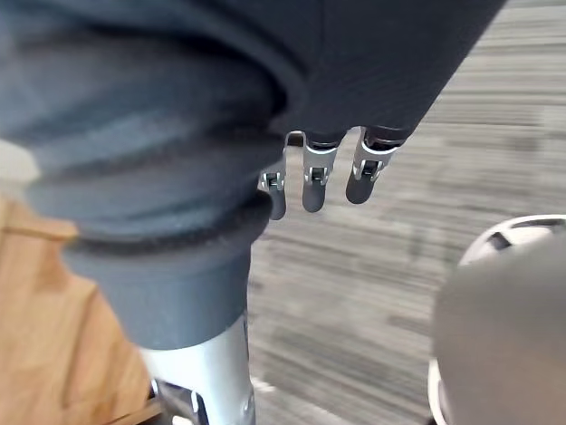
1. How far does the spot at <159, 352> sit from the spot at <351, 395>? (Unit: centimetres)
About 53.4 centimetres apart.
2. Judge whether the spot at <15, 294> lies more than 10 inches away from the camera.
yes
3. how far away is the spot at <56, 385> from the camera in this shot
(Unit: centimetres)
Close to 38.9 centimetres.
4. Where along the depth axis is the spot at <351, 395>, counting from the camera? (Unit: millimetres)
484 millimetres, roughly.
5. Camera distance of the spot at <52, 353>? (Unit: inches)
Close to 14.9 inches.
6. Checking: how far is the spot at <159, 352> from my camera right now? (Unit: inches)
Close to 2.6 inches.
